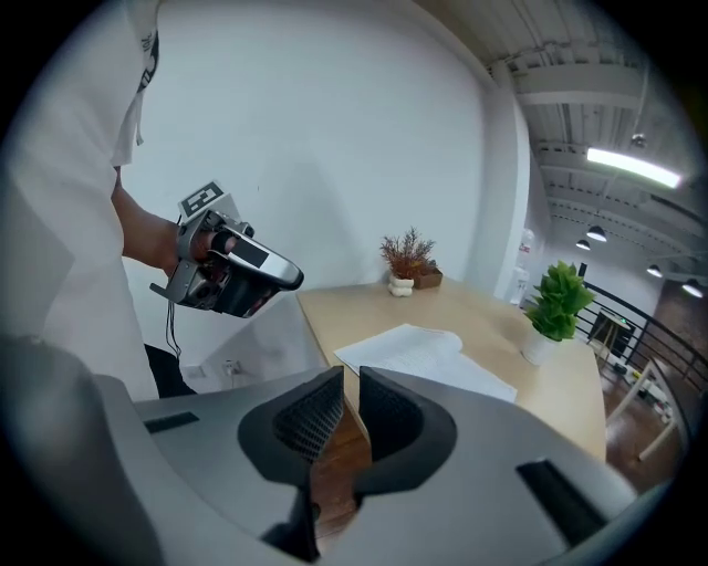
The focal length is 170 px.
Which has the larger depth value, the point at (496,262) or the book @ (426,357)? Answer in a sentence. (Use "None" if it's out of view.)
The point at (496,262) is further away.

